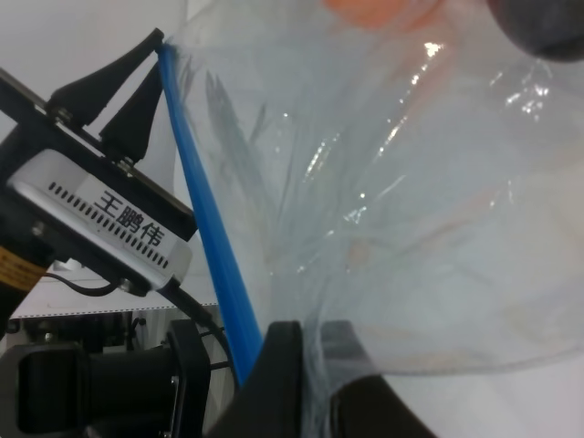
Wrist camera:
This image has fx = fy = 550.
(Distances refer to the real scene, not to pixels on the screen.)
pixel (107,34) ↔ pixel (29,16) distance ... 11.3 cm.
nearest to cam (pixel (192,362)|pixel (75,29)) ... Pixel (192,362).
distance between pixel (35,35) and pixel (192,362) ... 58.6 cm.
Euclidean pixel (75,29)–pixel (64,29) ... 1.6 cm.
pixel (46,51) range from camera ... 87.6 cm.
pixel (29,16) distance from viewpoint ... 84.7 cm.
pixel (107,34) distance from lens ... 88.5 cm.
